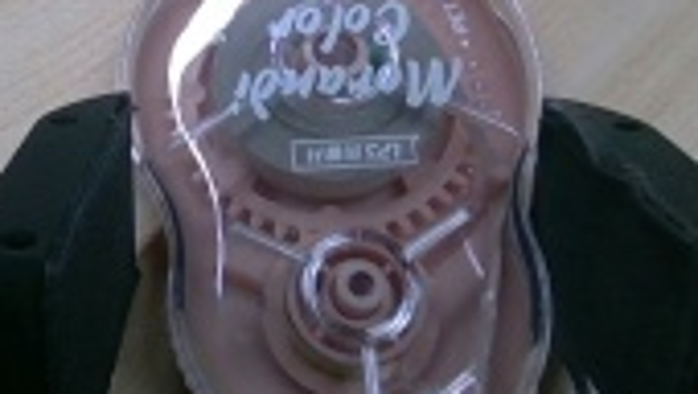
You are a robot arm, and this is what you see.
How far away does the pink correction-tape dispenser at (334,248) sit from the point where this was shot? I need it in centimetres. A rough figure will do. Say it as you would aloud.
nine centimetres
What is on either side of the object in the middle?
There is a black gripper finger on each side of it.
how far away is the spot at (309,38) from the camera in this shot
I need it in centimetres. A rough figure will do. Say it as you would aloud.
nine centimetres
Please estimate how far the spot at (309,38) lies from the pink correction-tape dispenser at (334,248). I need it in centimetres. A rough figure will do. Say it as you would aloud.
two centimetres
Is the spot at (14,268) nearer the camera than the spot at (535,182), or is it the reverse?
the spot at (14,268)
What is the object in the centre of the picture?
It is a pink correction tape dispenser with a clear cover.
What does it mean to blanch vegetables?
Boil them briefly, then cool them quickly
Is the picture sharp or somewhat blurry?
The picture is somewhat blurry and lacks fine detail.
